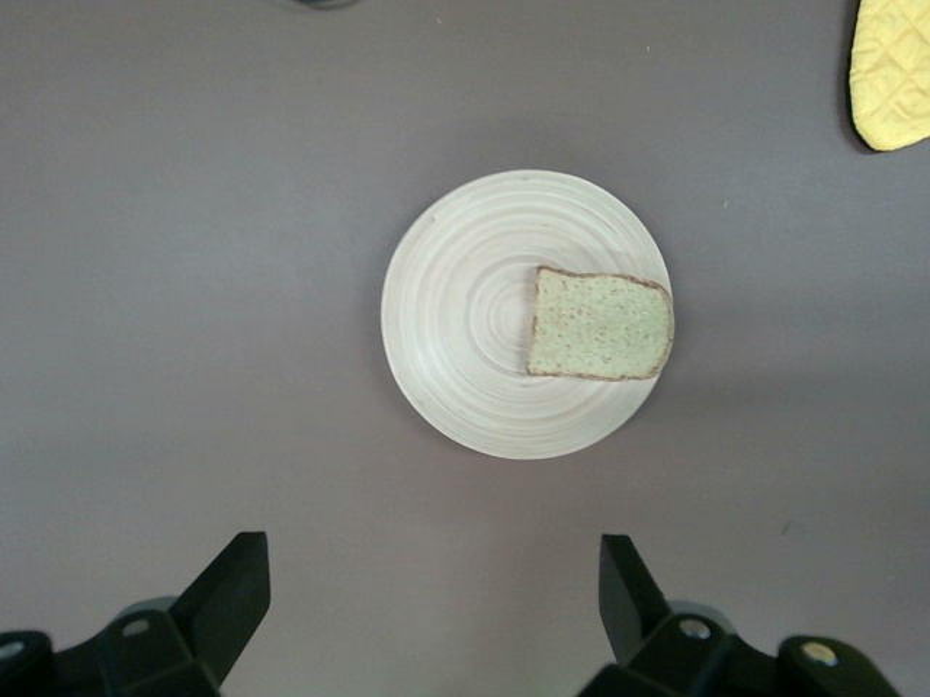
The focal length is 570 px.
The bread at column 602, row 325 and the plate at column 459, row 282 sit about 15.6 centimetres from each other.
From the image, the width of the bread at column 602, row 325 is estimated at 14.0 centimetres.
